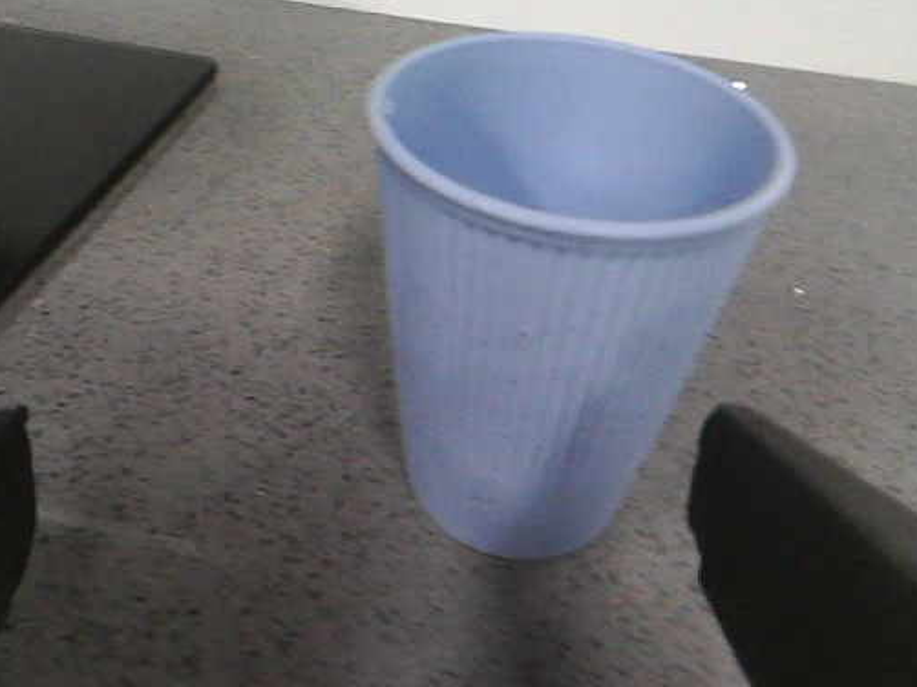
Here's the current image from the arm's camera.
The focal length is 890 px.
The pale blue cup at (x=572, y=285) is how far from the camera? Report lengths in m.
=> 0.153m
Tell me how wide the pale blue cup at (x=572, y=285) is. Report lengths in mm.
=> 71mm
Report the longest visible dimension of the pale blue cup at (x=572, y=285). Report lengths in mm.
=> 108mm
